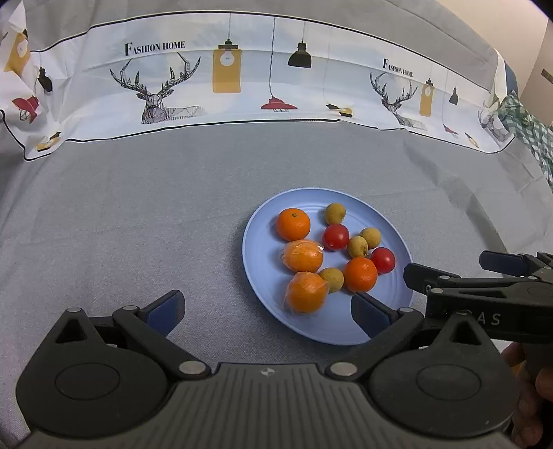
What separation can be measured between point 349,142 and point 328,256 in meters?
0.27

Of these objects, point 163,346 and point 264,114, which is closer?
point 163,346

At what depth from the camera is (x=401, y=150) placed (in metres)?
0.47

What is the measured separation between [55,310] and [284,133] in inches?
16.99

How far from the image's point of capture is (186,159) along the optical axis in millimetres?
355

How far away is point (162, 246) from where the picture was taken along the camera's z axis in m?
0.26

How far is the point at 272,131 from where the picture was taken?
1.407ft

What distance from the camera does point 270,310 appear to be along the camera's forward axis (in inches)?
8.69

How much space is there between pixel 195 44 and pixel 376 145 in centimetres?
42.8

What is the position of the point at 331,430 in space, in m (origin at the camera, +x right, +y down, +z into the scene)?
(0.012, 0.041, 0.040)

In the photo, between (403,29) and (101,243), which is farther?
(403,29)

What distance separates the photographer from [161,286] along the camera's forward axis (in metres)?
0.23

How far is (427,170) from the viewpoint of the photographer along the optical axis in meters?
0.44

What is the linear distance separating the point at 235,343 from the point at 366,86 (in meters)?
0.67

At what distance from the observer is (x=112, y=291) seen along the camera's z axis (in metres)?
0.22

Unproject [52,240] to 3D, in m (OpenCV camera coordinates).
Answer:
(-0.267, 0.011, 0.231)

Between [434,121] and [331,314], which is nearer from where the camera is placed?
[331,314]

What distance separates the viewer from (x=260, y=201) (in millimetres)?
328

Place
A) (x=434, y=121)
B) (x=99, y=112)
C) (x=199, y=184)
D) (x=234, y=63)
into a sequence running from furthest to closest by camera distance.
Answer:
(x=434, y=121) > (x=234, y=63) > (x=99, y=112) > (x=199, y=184)

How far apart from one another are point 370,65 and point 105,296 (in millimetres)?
725

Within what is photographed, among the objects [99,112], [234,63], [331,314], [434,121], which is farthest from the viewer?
[434,121]

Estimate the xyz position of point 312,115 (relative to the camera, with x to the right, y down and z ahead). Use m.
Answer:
(0.084, -0.234, 0.481)

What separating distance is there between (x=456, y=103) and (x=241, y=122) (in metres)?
0.81
